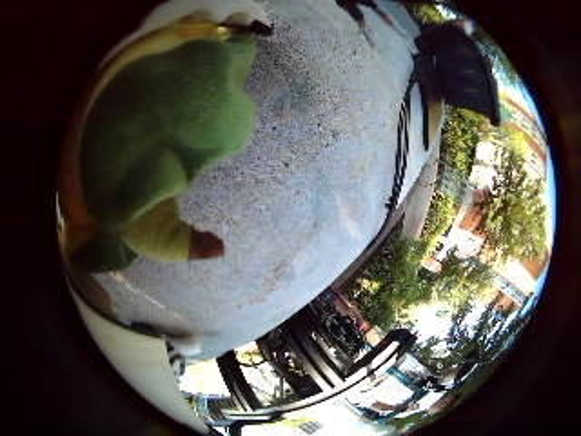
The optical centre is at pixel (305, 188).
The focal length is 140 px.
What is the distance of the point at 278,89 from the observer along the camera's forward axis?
64mm

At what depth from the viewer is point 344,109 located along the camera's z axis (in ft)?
0.305

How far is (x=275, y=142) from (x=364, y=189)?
11.3 cm

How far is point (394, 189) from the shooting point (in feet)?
0.576

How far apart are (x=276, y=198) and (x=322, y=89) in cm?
8.3

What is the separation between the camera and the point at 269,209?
0.091 metres

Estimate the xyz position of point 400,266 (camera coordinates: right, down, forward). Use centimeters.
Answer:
(134.1, 88.7, 153.4)

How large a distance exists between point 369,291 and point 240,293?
77.24 inches

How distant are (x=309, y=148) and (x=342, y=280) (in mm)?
1672

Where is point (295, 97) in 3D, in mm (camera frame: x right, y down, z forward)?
(-5, -64, 71)

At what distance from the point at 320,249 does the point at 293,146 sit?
0.107 m

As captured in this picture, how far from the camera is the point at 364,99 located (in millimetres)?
99

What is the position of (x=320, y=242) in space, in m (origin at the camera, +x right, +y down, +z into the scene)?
(0.017, 0.042, 0.137)

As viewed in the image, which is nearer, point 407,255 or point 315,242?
point 315,242

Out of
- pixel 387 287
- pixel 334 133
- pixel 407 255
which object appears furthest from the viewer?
pixel 407 255

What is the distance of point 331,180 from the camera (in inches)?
4.43

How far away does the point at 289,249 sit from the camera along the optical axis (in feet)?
0.379

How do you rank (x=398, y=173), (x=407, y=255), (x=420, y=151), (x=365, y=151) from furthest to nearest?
(x=407, y=255) → (x=420, y=151) → (x=398, y=173) → (x=365, y=151)

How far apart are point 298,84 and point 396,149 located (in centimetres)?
16.4

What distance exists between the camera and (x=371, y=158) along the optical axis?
0.134m

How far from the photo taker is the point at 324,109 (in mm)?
84

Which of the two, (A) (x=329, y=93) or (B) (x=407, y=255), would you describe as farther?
(B) (x=407, y=255)

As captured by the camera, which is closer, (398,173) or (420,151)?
(398,173)
